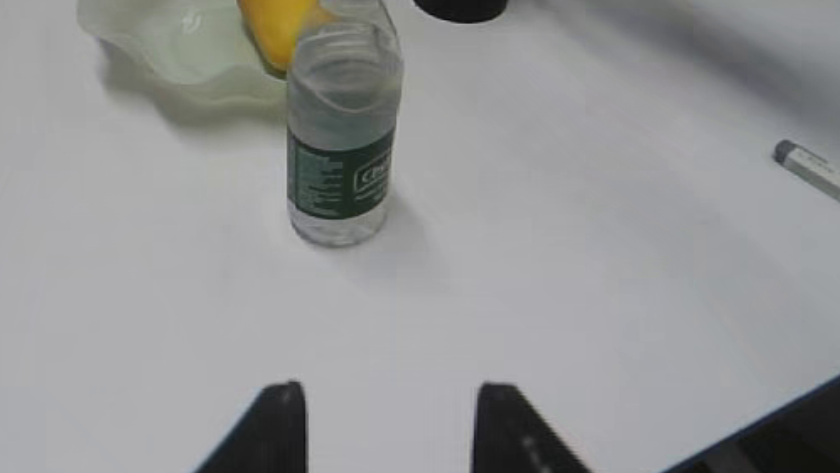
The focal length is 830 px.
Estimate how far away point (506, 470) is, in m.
0.094
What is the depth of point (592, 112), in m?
0.566
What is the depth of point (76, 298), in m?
0.430
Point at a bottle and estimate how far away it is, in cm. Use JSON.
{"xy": [344, 75], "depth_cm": 38.4}
